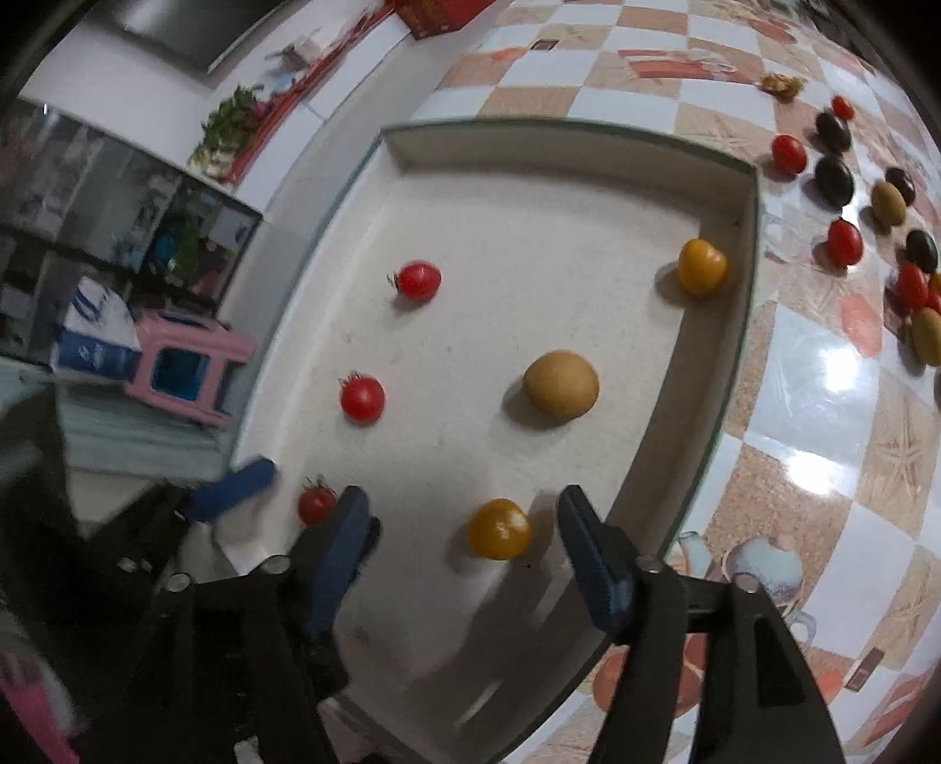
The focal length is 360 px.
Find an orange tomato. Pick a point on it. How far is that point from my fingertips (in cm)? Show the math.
Where the fingertips would meet: at (464, 501), depth ≈ 12.9 cm
Orange tomato: at (499, 529), depth ≈ 12.1 cm
Forward = object depth - fingertip depth = 12.1 - 12.9 = -0.8 cm
Right of the fingertips ≈ 1.2 cm
Down from the fingertips ≈ 0.8 cm
Straight-line distance = √(forward² + right² + down²) = √((-0.8)² + 1.2² + 0.8²) = 1.6 cm
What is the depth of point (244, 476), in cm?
16.3
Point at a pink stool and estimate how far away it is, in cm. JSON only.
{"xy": [182, 369], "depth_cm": 110.7}
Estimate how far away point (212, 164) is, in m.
1.052
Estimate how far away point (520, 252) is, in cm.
15.6
